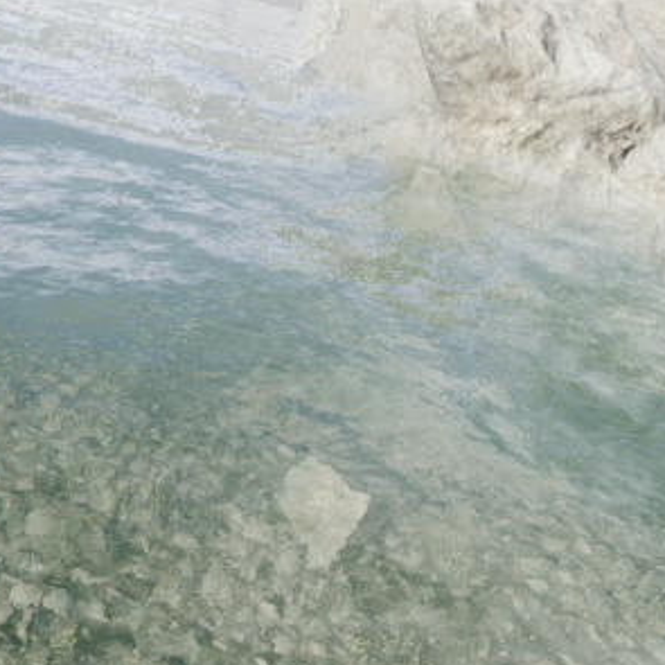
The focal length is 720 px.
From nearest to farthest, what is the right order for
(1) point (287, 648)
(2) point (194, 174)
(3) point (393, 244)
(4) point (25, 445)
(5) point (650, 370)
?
(1) point (287, 648)
(4) point (25, 445)
(5) point (650, 370)
(3) point (393, 244)
(2) point (194, 174)

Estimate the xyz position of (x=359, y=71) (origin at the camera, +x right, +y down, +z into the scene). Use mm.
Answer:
(556, -5327, 15386)

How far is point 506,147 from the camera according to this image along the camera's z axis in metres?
10.8

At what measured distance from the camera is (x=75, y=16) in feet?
74.6

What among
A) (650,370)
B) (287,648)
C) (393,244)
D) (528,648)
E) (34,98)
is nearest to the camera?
(287,648)

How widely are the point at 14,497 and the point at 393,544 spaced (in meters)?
2.51

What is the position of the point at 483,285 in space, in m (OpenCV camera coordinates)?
(2.03, -0.60, 9.81)

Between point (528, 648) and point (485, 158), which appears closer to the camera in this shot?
point (528, 648)

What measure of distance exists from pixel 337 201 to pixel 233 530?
8501mm

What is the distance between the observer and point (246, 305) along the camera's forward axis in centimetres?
799

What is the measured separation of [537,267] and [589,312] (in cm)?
93

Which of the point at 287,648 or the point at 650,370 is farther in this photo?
the point at 650,370

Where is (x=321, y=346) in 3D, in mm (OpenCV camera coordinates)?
(-115, 162, 7336)

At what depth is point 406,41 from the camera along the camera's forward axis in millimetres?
16126

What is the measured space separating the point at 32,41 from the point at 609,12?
13299mm

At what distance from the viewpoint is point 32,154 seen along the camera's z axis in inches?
432

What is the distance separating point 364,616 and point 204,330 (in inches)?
139

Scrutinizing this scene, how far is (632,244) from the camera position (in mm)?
10298

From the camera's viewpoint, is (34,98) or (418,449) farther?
(34,98)

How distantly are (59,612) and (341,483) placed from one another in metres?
1.90

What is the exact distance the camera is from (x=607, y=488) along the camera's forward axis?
20.7 ft

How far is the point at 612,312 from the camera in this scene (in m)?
9.79

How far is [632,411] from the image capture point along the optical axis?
28.5 feet
